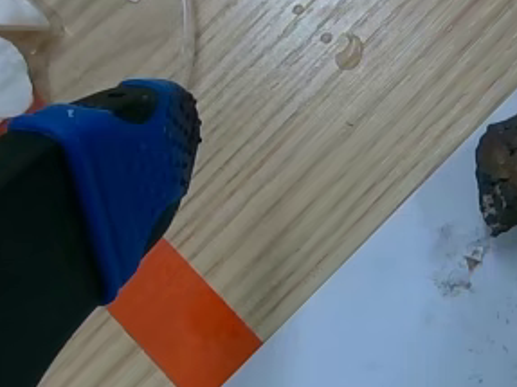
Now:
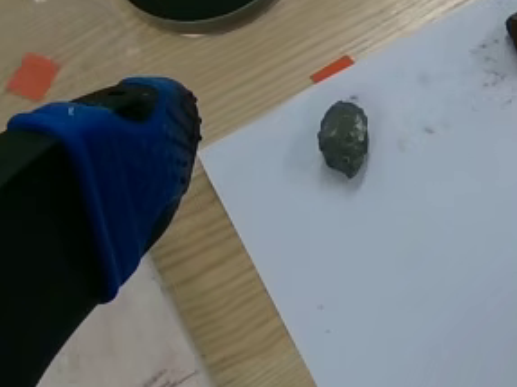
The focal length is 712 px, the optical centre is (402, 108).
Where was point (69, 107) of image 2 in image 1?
on the gripper
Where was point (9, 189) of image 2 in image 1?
on the gripper
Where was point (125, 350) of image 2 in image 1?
out of view
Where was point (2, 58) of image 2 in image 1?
out of view
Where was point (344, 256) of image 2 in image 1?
out of view
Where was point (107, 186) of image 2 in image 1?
on the gripper
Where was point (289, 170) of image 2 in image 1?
out of view
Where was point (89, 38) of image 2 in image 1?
out of view
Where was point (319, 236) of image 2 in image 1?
out of view
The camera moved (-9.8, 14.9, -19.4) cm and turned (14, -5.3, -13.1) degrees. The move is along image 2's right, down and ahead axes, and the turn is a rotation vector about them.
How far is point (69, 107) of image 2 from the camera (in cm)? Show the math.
Match in image 1: it moves with the camera, so can't triangulate
Estimated depth ≈ 9.0 cm
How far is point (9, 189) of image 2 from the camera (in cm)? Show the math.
Match in image 1: it moves with the camera, so can't triangulate
Estimated depth ≈ 7.6 cm
